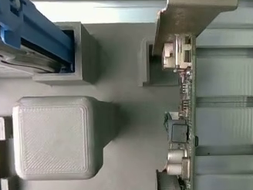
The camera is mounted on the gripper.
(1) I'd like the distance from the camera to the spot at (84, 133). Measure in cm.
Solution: 10.3 cm
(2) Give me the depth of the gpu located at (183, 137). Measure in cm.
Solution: 13.7 cm
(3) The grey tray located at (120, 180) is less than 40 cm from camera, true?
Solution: yes
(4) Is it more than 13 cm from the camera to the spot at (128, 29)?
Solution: yes
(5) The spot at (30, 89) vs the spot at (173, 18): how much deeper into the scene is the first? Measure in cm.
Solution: 13.3 cm
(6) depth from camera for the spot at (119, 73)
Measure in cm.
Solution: 24.5 cm
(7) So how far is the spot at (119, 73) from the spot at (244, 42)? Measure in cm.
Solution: 10.2 cm
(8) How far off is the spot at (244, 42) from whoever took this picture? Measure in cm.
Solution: 24.1 cm
